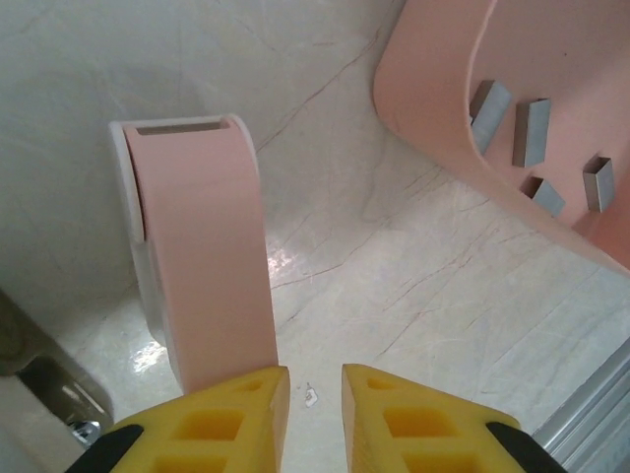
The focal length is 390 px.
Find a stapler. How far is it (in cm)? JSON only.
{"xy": [202, 266], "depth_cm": 7.5}
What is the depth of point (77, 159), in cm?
9.1
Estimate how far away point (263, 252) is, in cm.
8.0
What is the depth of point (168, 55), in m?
0.09
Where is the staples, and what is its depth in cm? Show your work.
Pixel: (534, 132)
Edge pixels: (528, 165), (534, 100)
Size in the image = √((534 − 528)² + (165 − 100)²) = 65 px
Real size ≈ 2.5 cm
Distance = focal length × real size / size in the image = 390 × 2.5 / 65 = 15.0 cm
